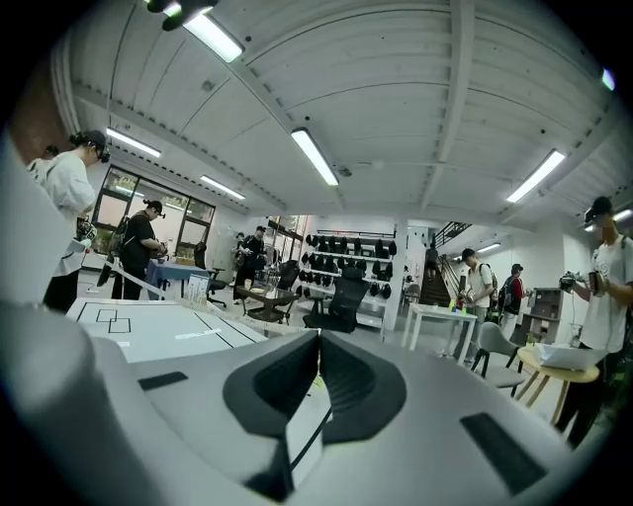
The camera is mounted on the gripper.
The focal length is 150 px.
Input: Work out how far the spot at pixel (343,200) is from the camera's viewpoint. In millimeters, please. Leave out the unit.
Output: 3671
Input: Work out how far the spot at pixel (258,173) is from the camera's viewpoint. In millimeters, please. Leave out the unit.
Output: 2911
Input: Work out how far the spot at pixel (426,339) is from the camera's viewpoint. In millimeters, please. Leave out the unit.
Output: 2314
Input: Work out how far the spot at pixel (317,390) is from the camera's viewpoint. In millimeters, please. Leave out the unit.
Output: 257
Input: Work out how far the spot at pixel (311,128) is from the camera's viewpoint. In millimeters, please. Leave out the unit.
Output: 1677
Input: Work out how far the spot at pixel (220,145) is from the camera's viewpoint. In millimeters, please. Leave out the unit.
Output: 2015
